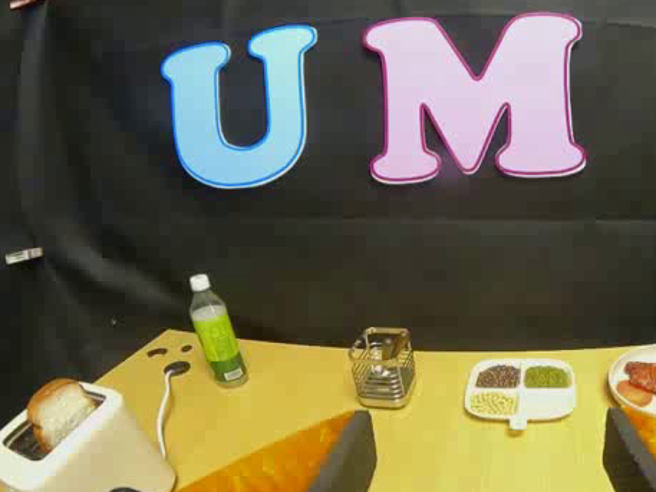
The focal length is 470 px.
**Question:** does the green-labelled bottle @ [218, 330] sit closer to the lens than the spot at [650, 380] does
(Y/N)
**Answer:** N

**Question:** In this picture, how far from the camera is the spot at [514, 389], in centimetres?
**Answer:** 59.7 cm

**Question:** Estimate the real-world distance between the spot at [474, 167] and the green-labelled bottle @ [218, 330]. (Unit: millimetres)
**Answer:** 520 mm

